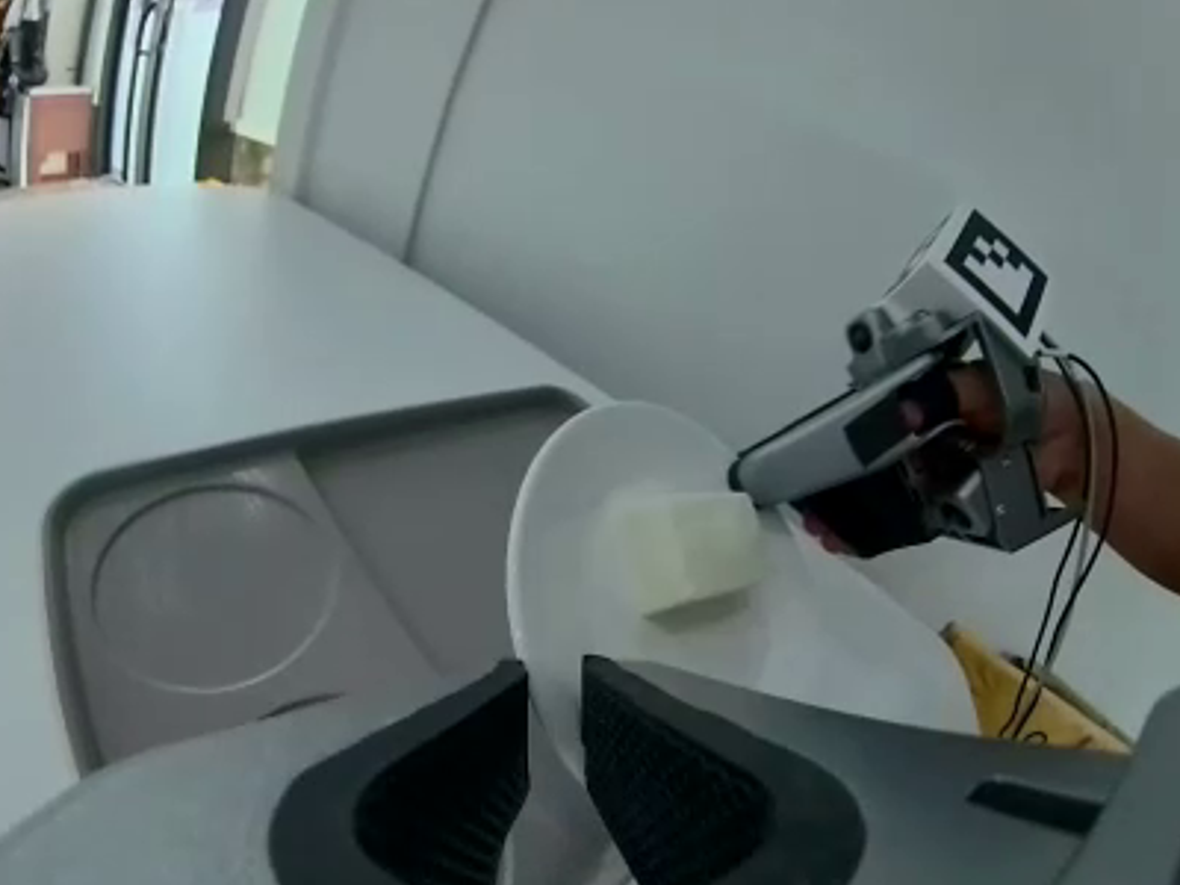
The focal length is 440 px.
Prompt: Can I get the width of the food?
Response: 0.035 m

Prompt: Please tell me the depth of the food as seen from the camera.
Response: 0.127 m

